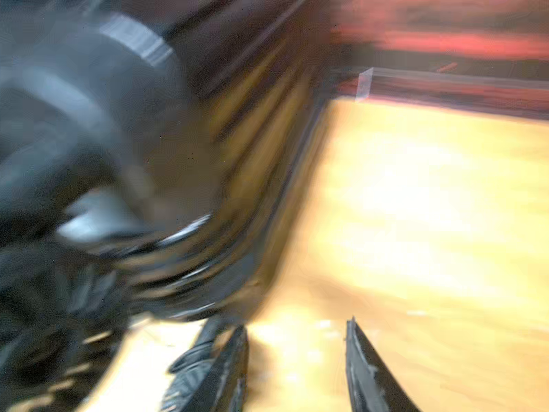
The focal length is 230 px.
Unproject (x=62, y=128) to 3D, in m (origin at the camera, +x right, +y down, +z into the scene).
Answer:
(-0.070, -0.024, 0.080)

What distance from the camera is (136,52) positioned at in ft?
0.273

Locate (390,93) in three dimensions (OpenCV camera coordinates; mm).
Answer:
(227, -205, 438)

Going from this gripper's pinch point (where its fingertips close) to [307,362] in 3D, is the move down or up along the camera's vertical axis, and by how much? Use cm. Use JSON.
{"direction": "down", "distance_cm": 7.3}

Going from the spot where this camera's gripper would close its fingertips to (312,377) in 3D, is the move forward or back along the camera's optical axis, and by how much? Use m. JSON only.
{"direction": "forward", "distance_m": 0.093}

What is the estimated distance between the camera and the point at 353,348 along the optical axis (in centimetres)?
8.4

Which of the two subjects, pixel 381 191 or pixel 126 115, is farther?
pixel 381 191

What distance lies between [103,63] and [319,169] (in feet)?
0.942

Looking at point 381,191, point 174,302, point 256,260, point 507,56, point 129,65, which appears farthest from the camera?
point 507,56

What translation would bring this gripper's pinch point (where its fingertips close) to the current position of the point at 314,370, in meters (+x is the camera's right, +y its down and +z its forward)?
(0.028, 0.077, 0.095)

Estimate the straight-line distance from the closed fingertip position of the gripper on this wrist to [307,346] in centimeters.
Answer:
12.6

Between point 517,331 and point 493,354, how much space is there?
1.31 inches

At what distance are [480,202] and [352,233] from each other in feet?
0.562

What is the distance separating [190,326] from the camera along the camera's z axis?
21.8cm

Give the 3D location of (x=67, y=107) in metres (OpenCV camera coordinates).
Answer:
(-0.066, -0.030, 0.077)

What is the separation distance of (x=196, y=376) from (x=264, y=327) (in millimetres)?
68

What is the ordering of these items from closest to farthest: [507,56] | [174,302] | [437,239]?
[174,302] → [437,239] → [507,56]

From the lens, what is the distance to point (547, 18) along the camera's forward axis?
0.298 m

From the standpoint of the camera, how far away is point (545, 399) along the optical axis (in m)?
0.163

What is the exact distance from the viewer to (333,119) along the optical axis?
41.7cm

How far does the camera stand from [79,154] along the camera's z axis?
0.082 meters

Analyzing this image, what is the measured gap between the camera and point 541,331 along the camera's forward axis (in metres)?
0.189

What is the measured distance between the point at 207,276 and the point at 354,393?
0.308 feet

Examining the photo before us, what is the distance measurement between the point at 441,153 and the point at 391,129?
86mm

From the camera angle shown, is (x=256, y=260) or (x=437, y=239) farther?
(x=437, y=239)

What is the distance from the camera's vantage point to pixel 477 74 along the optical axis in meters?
0.368
